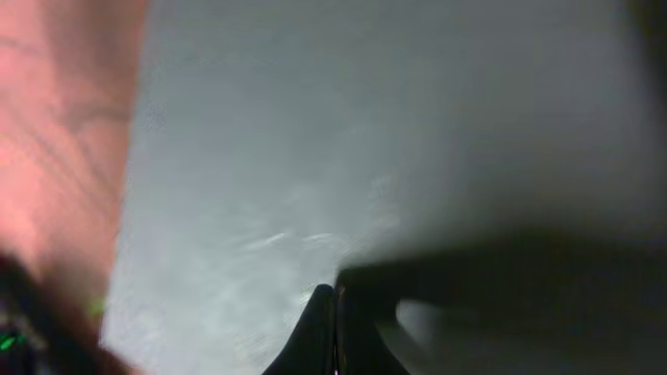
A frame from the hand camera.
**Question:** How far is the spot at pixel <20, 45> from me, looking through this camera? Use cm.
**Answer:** 30.5 cm

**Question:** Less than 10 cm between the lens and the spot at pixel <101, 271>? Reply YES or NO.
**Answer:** NO

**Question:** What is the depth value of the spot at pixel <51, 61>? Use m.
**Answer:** 0.287 m

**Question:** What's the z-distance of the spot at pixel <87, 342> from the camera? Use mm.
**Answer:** 280 mm

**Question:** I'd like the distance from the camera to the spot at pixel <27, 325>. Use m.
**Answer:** 0.290 m

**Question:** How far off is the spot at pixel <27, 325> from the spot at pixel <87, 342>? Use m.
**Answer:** 0.059 m

